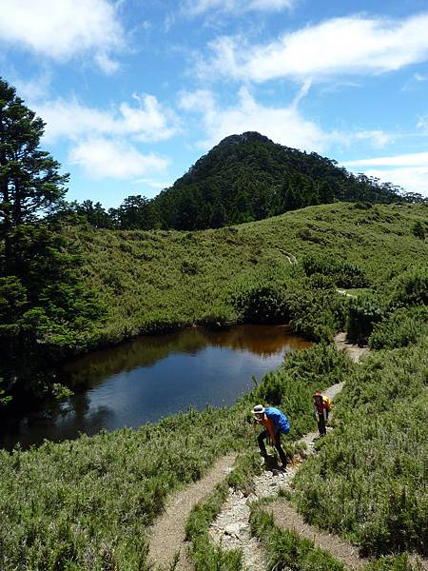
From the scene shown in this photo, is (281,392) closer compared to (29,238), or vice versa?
(281,392)

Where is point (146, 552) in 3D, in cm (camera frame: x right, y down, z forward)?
(-128, 511, 800)

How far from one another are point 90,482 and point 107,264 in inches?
1346

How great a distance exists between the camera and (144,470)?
1135 cm

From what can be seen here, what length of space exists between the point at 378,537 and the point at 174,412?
13.4 m

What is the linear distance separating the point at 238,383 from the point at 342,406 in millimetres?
8767

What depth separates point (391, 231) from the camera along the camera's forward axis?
77812 millimetres

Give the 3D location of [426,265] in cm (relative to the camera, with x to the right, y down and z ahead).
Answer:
(1971, -190, 3875)

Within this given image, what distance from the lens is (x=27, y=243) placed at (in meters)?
21.2

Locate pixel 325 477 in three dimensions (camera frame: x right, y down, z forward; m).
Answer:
(2.65, 4.55, 9.92)

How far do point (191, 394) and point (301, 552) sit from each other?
14.9m

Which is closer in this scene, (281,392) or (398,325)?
(281,392)

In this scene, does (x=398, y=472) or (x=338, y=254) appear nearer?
(x=398, y=472)

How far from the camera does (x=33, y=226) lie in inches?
823

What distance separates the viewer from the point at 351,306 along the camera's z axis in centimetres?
2898

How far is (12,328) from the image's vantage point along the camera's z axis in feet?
58.7

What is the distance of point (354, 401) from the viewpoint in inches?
606

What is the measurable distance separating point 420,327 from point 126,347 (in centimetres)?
2031

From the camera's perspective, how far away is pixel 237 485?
35.3 ft

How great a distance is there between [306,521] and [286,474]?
2716mm

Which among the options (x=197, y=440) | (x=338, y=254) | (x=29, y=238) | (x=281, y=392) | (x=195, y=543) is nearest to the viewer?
(x=195, y=543)

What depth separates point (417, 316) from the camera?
80.0 ft

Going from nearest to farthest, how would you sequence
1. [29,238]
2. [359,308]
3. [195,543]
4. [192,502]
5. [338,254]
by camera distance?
1. [195,543]
2. [192,502]
3. [29,238]
4. [359,308]
5. [338,254]
